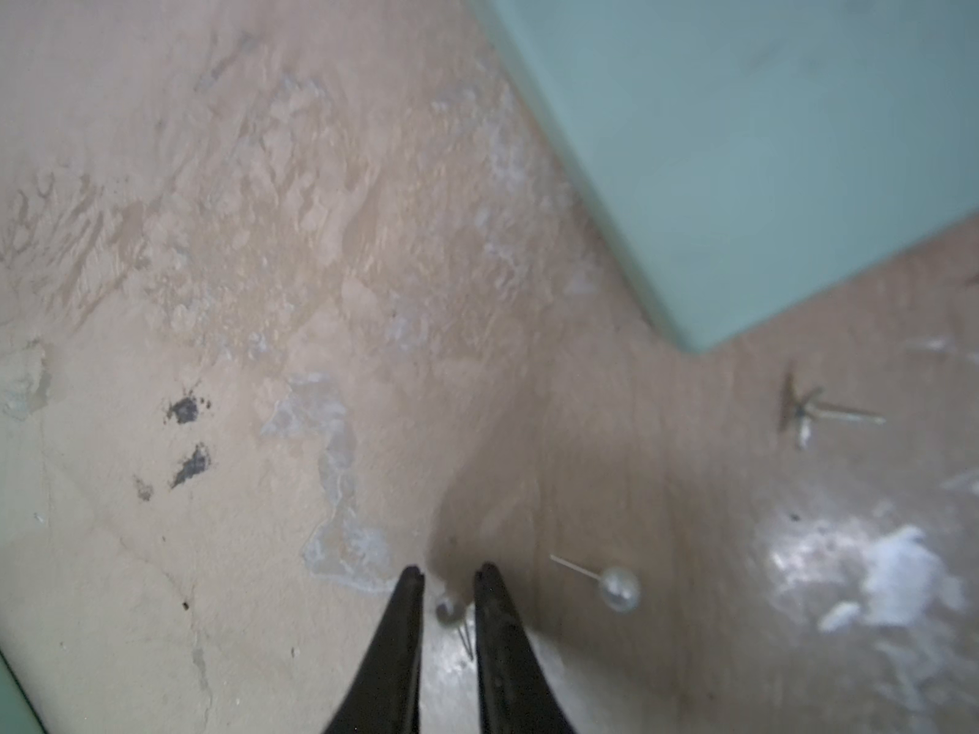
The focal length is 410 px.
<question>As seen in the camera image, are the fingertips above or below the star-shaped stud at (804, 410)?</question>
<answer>Below.</answer>
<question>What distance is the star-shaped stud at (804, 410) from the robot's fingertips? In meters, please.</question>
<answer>About 0.080 meters.</answer>
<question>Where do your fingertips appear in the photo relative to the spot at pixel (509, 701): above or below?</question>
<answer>Above.</answer>
